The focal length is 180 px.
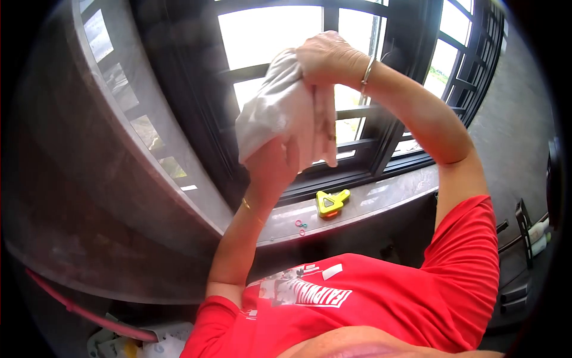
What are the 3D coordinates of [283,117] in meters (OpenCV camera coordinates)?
(0.006, -0.091, 0.244)

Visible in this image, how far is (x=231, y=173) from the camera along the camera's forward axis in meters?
0.48

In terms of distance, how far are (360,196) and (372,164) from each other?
0.12 metres

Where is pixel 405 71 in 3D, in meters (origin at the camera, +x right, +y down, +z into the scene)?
(0.277, -0.247, 0.276)

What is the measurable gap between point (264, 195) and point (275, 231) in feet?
0.93

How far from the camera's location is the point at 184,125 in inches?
11.68

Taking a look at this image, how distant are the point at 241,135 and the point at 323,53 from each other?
0.17m

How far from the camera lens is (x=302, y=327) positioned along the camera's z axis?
156 millimetres

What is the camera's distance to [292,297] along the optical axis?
0.773 ft

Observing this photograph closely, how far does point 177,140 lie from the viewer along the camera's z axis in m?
0.28

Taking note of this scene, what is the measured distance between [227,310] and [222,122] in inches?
14.58

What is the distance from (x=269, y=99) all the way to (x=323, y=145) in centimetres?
17.7

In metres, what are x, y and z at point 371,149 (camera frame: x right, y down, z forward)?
(0.309, -0.114, 0.550)

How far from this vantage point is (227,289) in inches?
11.48

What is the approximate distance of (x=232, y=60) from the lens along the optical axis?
0.34 metres

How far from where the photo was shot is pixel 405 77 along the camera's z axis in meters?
0.16

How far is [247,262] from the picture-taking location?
1.102 ft

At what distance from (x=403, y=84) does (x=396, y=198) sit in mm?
560
